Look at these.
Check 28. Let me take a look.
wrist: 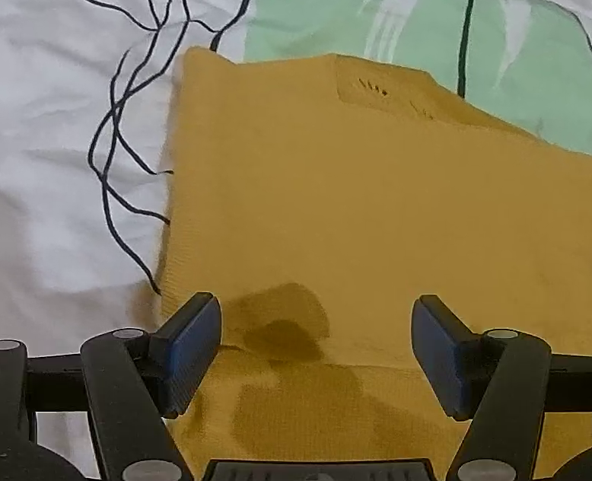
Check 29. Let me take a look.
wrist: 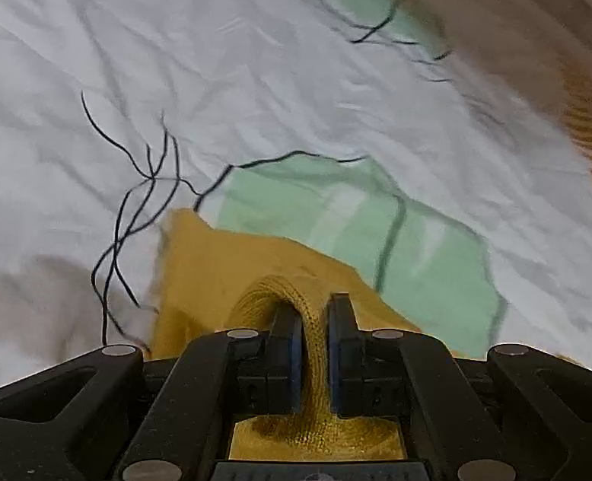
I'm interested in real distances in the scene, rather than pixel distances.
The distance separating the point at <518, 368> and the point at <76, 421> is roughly seven centimetres.
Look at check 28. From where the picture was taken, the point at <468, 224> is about twenty-two centimetres away.
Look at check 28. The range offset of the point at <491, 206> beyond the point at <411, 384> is five centimetres.
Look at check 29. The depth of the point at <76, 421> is seven centimetres.
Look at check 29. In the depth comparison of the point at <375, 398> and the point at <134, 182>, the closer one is the point at <375, 398>.
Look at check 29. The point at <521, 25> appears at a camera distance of eighty-nine centimetres.
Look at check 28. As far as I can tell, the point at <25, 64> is twenty-two centimetres from the camera.
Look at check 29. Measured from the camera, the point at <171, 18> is forty-three centimetres away.
